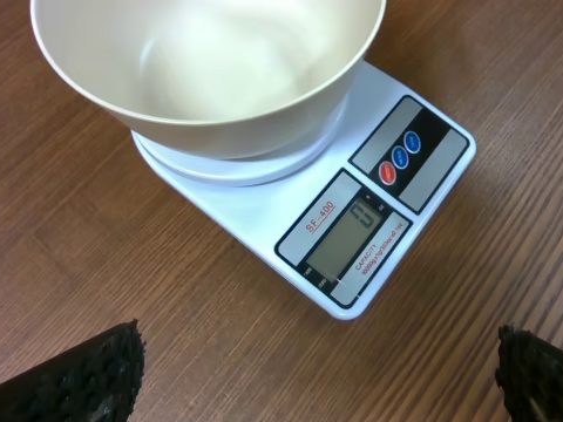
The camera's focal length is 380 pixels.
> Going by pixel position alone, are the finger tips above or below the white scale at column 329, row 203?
below
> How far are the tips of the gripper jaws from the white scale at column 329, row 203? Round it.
approximately 14 centimeters
